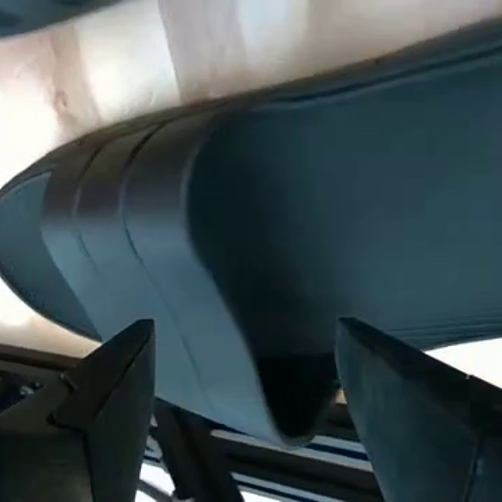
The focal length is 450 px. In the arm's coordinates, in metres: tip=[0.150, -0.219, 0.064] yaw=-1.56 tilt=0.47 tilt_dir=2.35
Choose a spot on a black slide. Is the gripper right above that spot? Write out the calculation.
Black slide: pixel (405, 194)
Where the gripper would land: (296, 209)
Gap right in the image ≈ 0.032 m
Gap up in the image ≈ 0.011 m
Image right, in the arm's axes = (cos(yaw), sin(yaw)) = (cos(-1.56), sin(-1.56)) = (0.011, -1.000)
Image up, in the arm's axes = (-sin(yaw), cos(yaw)) = (1.000, 0.011)
Move = gap right × image right + gap up × image up = 0.032 × (0.011, -1.000) + 0.011 × (1.000, 0.011) = (0.011, -0.032) m
Target = tip + move = (0.150, -0.219) + (0.011, -0.032) = (0.161, -0.251) m
Distance to move = √(0.011² + (-0.032)²) = 0.034 m
Lined up (within 0.02 m)? 0.034 ≥ 0.02, so no
